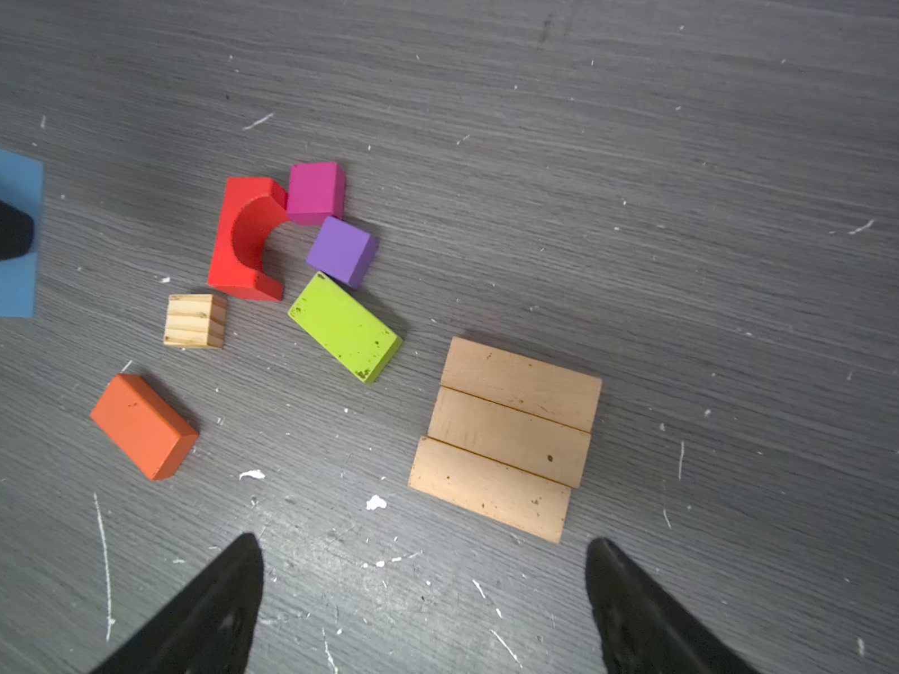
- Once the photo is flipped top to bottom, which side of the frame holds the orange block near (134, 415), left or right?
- Left
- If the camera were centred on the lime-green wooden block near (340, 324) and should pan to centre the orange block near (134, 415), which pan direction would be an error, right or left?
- Right
